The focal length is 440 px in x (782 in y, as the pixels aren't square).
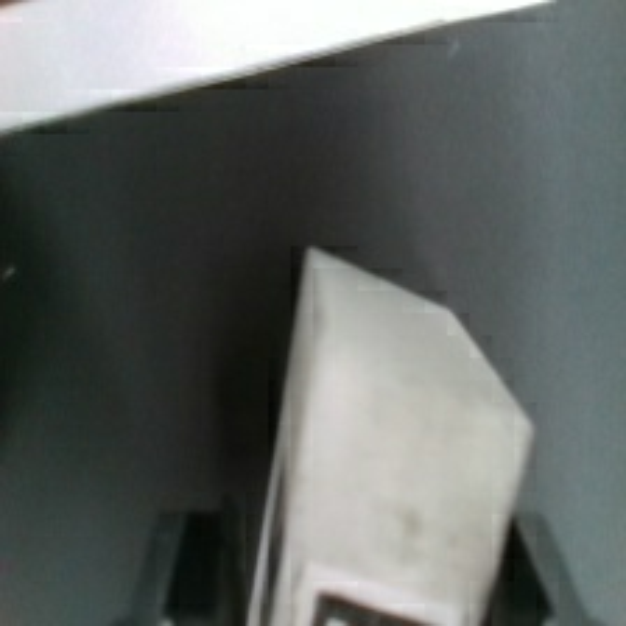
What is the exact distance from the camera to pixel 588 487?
0.099 meters

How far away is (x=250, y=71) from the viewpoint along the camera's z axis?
0.078 meters

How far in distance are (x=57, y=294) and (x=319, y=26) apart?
0.055m

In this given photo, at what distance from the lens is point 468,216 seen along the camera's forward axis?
0.087 metres

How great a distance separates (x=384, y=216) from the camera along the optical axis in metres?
0.085

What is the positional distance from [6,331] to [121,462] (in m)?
0.025

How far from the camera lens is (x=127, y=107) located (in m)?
0.078

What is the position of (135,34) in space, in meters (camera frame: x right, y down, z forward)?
(-0.031, -0.026, 0.075)

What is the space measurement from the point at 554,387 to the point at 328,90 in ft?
0.195

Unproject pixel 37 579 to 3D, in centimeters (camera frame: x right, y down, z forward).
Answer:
(-5.7, 3.1, 9.0)

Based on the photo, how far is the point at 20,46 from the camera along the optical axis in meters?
0.074

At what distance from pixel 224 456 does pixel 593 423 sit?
0.079 m

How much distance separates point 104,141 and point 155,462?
0.036 meters

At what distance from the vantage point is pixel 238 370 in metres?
0.087

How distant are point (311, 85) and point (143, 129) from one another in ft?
0.099

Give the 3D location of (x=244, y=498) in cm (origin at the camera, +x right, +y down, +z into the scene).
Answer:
(-1.5, 2.2, 9.2)

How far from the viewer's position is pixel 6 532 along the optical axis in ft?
0.290

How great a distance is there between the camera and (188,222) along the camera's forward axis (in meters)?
0.082
